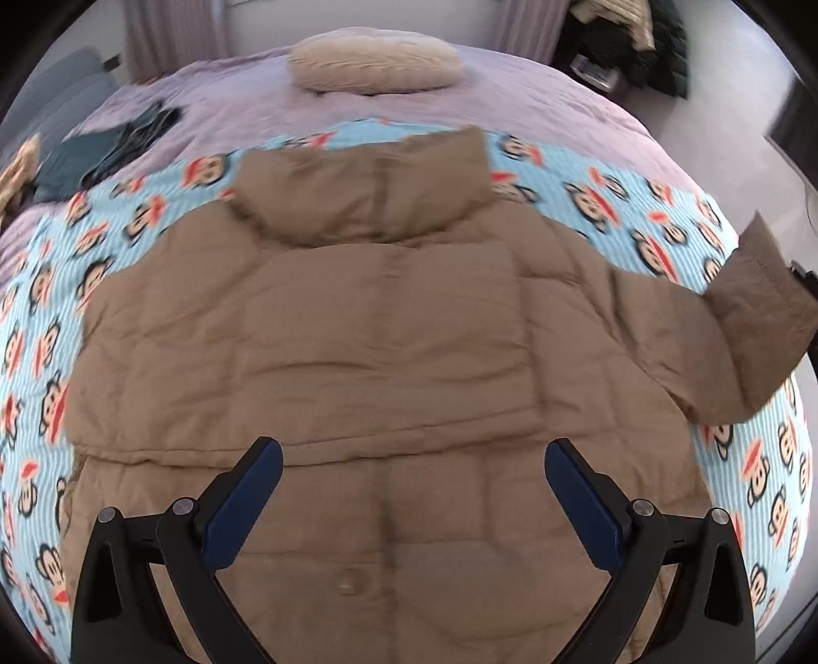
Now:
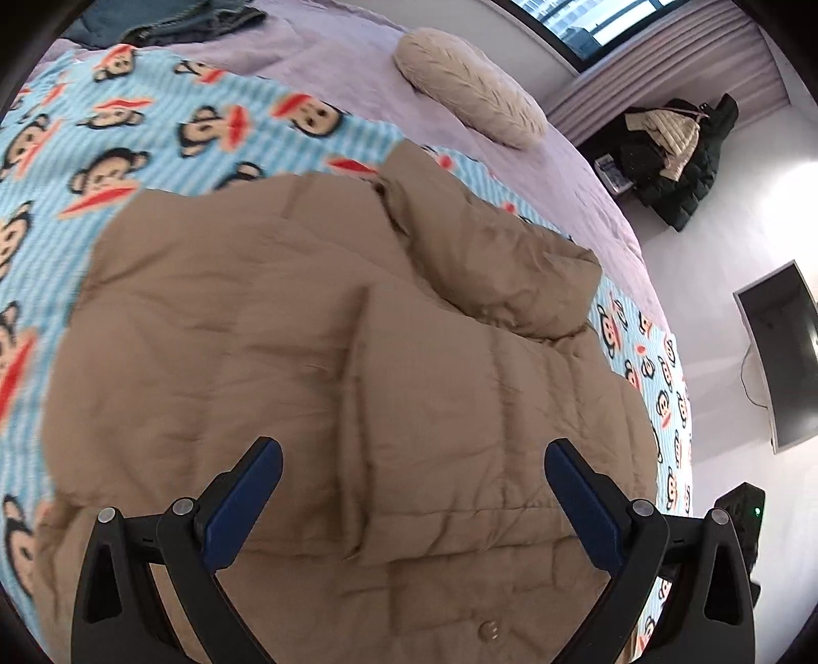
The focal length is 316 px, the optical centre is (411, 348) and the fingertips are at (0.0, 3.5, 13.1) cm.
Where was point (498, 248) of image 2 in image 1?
[320, 179]
